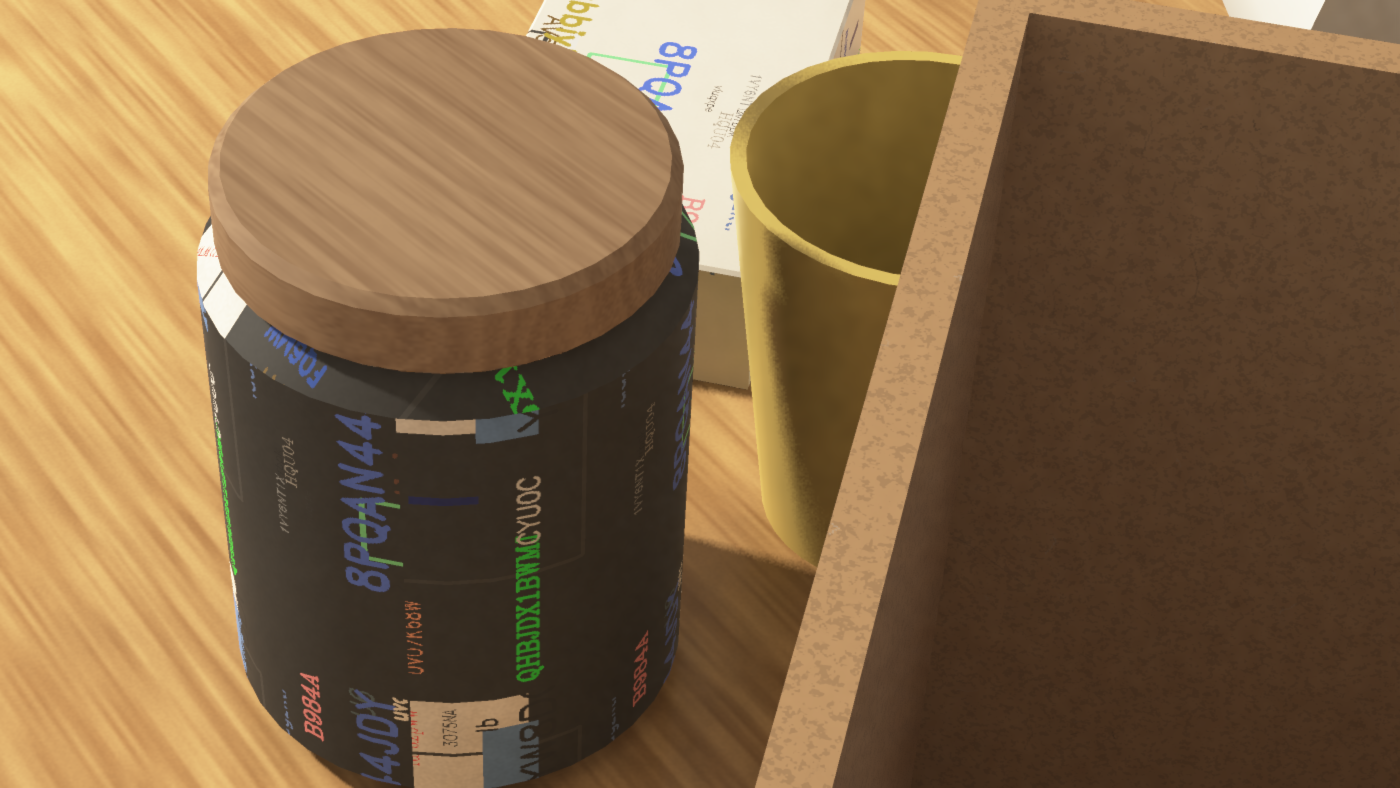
viewer distance to the spot at pixel 39,244:
56.4 cm
the spot at pixel 1119,233 vs the spot at pixel 801,389 nearer:
The spot at pixel 1119,233
depth at the jar at pixel 451,401:
38.9 cm
the spot at pixel 1119,233 → the spot at pixel 316,310 length:
12.0 cm
Distance (the spot at pixel 801,389, the jar at pixel 451,401):
9.5 cm
the spot at pixel 316,310 depth from viewpoint:
38.3 cm
d(the spot at pixel 509,106, the spot at pixel 247,605):
10.1 cm
